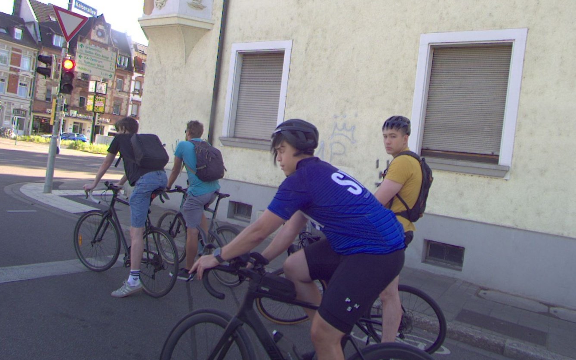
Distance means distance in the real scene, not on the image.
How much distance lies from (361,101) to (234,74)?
3.00m

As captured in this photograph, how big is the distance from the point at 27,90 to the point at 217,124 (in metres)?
56.7

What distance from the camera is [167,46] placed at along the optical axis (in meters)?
9.81

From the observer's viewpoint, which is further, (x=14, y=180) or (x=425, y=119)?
(x=14, y=180)

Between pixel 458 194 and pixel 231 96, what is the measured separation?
4905mm

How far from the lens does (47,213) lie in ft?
27.3

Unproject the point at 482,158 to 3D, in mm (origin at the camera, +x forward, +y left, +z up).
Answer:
(6318, -2950, 320)

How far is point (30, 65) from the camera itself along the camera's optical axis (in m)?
55.0

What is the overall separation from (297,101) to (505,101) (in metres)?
3.55

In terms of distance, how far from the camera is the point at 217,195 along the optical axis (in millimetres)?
5168

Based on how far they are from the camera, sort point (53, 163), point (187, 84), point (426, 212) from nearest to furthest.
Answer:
1. point (426, 212)
2. point (187, 84)
3. point (53, 163)

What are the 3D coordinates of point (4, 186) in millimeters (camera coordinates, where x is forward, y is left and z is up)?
(10920, 7073, -154)

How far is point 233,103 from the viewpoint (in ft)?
29.1

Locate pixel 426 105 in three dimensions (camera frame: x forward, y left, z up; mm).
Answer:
(6753, -2247, 1160)

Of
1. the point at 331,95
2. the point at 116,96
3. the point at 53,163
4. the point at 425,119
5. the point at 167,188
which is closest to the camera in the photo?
the point at 167,188

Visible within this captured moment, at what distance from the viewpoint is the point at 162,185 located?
4.46m

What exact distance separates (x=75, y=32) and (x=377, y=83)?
24.9 ft

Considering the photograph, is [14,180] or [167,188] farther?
[14,180]

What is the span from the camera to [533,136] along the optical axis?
5789mm

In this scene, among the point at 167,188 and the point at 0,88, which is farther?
the point at 0,88

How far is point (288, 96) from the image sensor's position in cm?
807

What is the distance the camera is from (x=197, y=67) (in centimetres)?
944

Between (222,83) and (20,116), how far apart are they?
5664 centimetres
